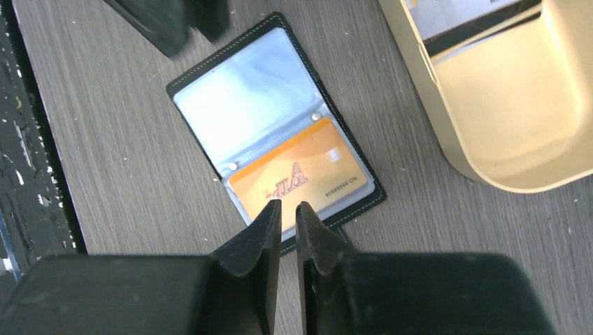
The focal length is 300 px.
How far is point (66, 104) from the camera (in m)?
0.244
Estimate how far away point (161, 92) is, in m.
0.235
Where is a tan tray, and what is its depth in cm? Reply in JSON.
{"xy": [505, 93], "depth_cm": 20.3}
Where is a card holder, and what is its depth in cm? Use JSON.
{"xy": [278, 146], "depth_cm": 21.5}
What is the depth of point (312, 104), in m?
0.215
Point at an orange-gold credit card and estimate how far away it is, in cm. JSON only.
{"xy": [310, 171], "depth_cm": 21.2}
